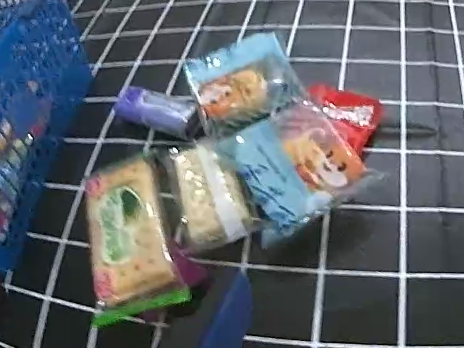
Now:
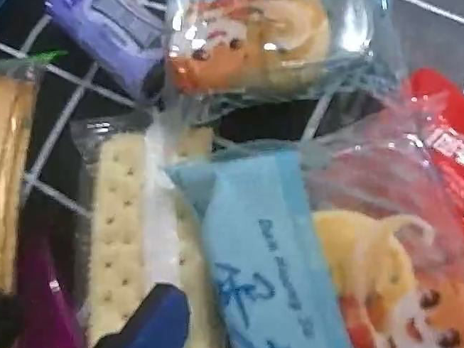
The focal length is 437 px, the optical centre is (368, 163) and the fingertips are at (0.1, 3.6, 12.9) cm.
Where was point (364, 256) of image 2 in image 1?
[300, 147]
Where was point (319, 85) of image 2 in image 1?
[269, 104]
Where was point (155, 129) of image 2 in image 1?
[199, 145]
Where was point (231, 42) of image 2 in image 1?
[225, 93]
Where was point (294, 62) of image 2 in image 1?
[255, 95]
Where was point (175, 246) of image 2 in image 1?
[222, 178]
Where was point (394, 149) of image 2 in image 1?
[302, 110]
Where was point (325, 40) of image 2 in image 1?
[264, 83]
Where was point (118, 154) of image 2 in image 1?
[185, 158]
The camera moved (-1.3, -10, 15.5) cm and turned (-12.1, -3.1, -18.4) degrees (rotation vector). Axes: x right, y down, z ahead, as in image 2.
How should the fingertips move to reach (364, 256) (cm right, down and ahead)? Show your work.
Same point in image 1: (300, 147)
Lens distortion: small
Corrected for the turn = (300, 147) rotated by (12.1, 3.1, 18.4) degrees = (346, 37)
Shift in y = 37 - 256 = -219 px
Pixels from centre = 37 - 163 = -126 px
Depth = (focal length * move down - pixels from centre * move ahead) / shift = (437 * (-10) - (-126) * 15.5) / (-219) = (-4370 - (-1953)) / (-219) = -2417 / (-219) = 11.0 cm
Right of the camera = (x - centre x) * depth / focal length = (364 - 368) * 11.0 / 437 = -0.1 cm
Down from the camera = (y - centre y) * depth / focal length = (256 - 163) * 11.0 / 437 = 2.3 cm
Offset = (right, down, depth) - fingertips = (-0.1, 2.3, 11.0) - (0.1, 3.6, 12.9) = (-0.2, -1.3, -1.9) cm
Between the fingers? maybe
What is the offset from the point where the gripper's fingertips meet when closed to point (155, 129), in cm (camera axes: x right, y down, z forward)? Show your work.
Same point in image 1: (199, 145)
Lens distortion: large, but it mostly cancels out here
Corrected for the turn = (199, 145) rotated by (12.1, 3.1, 18.4) degrees = (248, 2)
Shift in y = 2 - 129 = -127 px
Pixels from centre = 2 - 163 = -161 px
Depth = (focal length * move down - pixels from centre * move ahead) / shift = (437 * (-10) - (-161) * 15.5) / (-127) = (-4370 - (-2495.5)) / (-127) = -1874.5 / (-127) = 14.8 cm
Right of the camera ≈ -8.0 cm
Down from the camera ≈ -1.3 cm
Offset = (right, down, depth) - fingertips = (-8.0, -1.3, 14.8) - (0.1, 3.6, 12.9) = (-8.1, -4.9, 1.9) cm
Between the fingers? no
